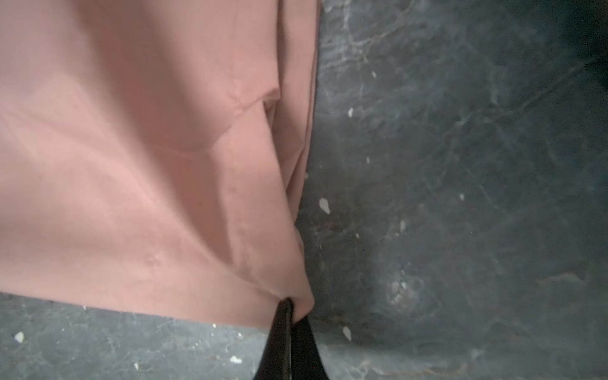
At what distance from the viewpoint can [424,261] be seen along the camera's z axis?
0.090 metres

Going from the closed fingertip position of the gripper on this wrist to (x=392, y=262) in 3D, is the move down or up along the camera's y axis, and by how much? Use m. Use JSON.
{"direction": "up", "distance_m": 0.021}

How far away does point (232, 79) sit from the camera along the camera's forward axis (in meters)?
0.090

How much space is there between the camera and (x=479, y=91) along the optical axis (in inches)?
3.18

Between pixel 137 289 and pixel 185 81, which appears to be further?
pixel 137 289

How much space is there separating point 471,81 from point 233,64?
3.70 inches

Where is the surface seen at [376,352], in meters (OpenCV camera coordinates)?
(0.039, 0.070, 0.097)

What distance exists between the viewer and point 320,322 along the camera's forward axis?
100 millimetres

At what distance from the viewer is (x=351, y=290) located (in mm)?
96

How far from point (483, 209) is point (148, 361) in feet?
0.591

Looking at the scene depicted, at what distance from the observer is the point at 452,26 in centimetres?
8.0

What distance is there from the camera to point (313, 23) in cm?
8.7

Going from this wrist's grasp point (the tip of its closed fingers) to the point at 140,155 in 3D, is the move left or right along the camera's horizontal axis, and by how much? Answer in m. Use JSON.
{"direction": "left", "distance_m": 0.061}

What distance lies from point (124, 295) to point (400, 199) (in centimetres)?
14.6

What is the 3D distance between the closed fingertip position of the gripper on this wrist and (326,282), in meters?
0.020

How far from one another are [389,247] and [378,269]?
10mm

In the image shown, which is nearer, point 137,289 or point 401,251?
point 401,251

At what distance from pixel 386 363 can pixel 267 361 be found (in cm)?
6.7

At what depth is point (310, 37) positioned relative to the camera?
87 mm

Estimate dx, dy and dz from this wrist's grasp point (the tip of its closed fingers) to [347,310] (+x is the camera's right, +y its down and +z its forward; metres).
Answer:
(0.027, 0.001, 0.003)

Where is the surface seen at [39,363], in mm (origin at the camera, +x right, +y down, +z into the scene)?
(-159, 103, 134)

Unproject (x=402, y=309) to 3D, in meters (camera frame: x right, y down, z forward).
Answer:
(0.049, 0.050, 0.094)

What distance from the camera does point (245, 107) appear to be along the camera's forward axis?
9.1 cm

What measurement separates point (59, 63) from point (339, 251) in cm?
13.6
